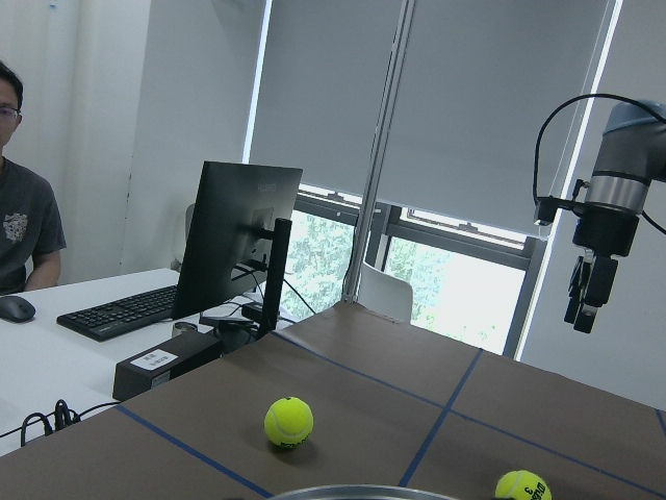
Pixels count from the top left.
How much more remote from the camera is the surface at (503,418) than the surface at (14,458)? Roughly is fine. About 1 foot.
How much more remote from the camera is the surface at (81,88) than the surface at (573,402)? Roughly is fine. About 4 feet.
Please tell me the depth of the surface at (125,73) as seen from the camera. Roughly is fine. About 7 feet.
